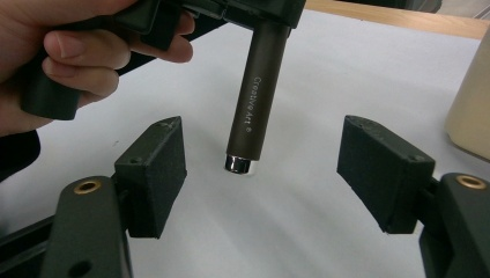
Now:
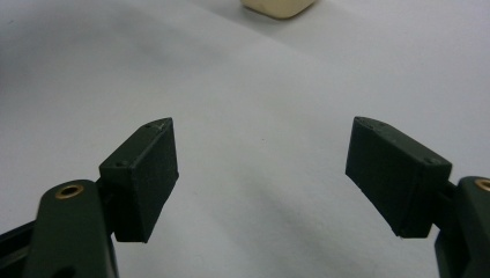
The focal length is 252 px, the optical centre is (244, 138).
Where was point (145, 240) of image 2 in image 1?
on the gripper
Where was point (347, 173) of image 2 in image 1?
on the gripper
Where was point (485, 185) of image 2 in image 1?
on the gripper
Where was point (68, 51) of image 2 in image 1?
[189, 211]
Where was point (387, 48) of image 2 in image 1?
out of view
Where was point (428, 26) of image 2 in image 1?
out of view
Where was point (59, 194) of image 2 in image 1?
on the gripper
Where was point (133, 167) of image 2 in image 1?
on the gripper
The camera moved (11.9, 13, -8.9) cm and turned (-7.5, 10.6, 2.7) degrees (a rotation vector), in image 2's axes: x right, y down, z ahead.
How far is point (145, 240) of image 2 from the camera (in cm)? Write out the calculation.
Match in image 1: it moves with the camera, so can't triangulate
Depth ≈ 7.6 cm
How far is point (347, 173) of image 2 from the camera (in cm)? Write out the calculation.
Match in image 1: it moves with the camera, so can't triangulate
Depth ≈ 10.8 cm
